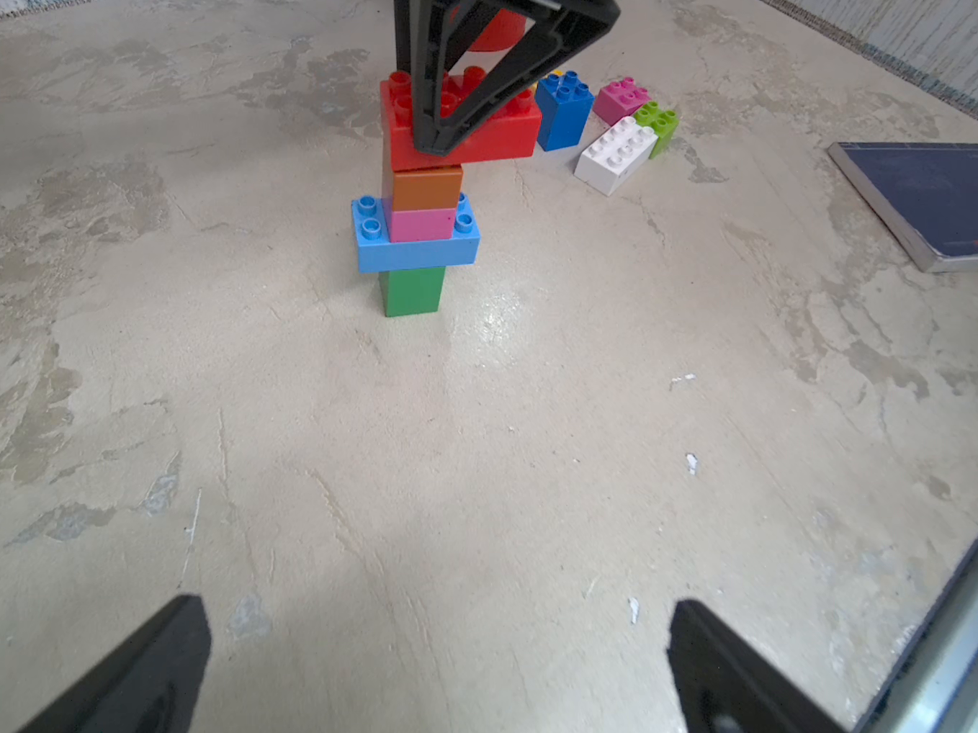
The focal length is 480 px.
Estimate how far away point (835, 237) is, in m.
0.35
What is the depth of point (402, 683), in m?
0.19
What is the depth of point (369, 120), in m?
0.38
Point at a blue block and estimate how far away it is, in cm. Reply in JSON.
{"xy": [564, 99], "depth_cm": 35.3}
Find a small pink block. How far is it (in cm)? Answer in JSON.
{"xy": [415, 225], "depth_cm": 22.9}
